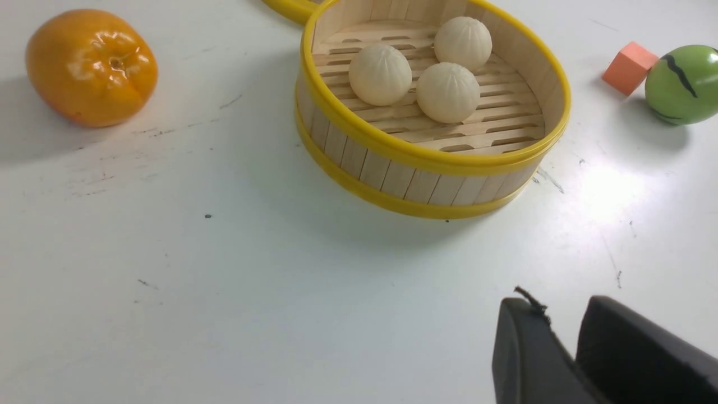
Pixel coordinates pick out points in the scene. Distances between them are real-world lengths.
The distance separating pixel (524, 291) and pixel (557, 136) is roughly 12.1cm.
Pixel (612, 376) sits 9.9cm from the camera.
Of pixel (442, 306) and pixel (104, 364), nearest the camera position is pixel (104, 364).
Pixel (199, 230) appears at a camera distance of 34.6cm.
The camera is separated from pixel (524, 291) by 36.9cm.
